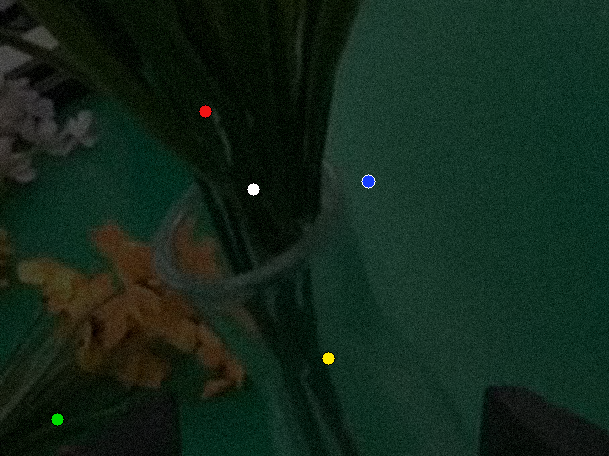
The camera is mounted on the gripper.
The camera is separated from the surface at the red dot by 16 cm.
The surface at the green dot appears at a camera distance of 36 cm.
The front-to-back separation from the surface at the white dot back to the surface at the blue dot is 26 cm.
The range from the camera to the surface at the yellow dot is 21 cm.
